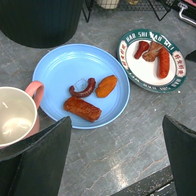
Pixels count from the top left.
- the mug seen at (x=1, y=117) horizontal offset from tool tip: 18.5 cm left
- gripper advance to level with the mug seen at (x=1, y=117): 7.5 cm
